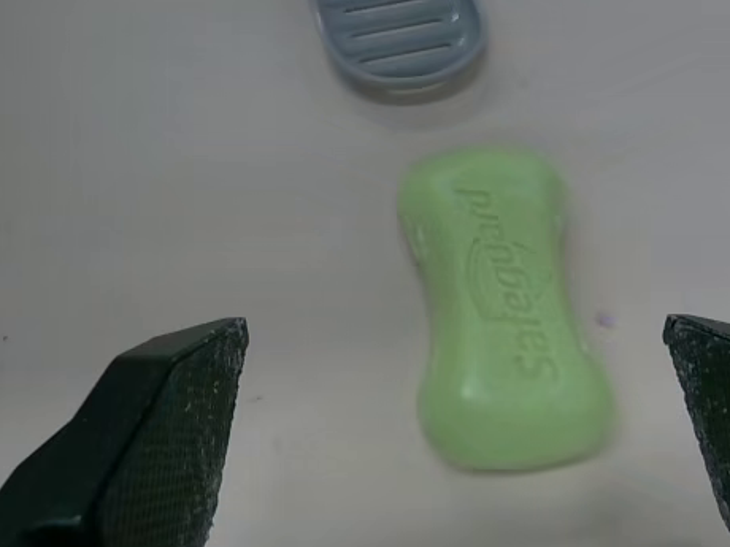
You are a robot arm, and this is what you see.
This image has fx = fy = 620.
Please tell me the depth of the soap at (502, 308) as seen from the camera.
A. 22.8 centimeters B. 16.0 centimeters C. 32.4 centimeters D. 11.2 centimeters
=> B. 16.0 centimeters
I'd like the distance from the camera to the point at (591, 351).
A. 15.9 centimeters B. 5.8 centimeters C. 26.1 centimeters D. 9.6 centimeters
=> A. 15.9 centimeters
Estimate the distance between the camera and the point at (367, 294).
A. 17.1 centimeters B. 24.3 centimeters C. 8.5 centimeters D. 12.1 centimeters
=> A. 17.1 centimeters
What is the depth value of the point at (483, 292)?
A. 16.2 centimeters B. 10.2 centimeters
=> A. 16.2 centimeters
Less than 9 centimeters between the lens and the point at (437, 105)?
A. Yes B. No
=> B. No
